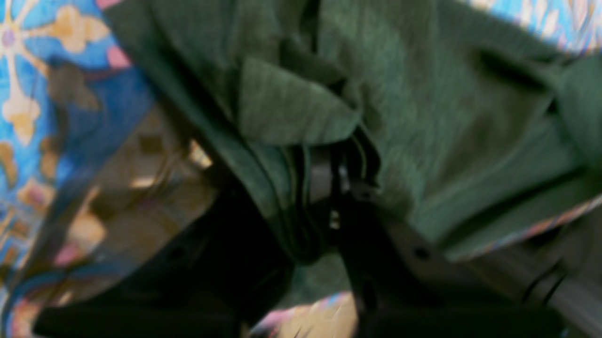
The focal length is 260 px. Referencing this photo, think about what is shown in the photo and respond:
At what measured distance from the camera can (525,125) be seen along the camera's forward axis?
16.1cm

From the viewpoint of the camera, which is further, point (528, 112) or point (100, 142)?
point (528, 112)

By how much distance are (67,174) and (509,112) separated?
22.8 cm

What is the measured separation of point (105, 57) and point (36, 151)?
4.0 centimetres

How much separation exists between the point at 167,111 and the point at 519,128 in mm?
198

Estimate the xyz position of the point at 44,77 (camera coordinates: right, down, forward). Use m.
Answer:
(-0.083, -0.030, 0.079)

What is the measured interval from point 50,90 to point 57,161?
24 millimetres

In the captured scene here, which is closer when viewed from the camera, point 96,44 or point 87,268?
point 96,44

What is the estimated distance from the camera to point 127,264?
0.362ft

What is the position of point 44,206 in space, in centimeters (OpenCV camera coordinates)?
(-9.6, 1.3, 9.2)

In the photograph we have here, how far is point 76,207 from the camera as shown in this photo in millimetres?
96

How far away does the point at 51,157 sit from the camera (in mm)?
87

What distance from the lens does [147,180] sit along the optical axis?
101 mm

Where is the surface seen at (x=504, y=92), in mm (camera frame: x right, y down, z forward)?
(122, -48, 155)

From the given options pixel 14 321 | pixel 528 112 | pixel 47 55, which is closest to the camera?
pixel 47 55

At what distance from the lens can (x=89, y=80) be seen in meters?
0.084

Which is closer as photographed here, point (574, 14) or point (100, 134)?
point (100, 134)

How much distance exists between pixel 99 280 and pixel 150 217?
0.120 ft

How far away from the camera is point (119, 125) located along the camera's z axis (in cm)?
9.1

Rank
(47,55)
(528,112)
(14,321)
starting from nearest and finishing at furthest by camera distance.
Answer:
(47,55)
(14,321)
(528,112)

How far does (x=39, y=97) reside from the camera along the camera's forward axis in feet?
0.264

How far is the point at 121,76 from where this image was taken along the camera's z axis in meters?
0.085

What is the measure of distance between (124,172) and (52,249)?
4.2 cm
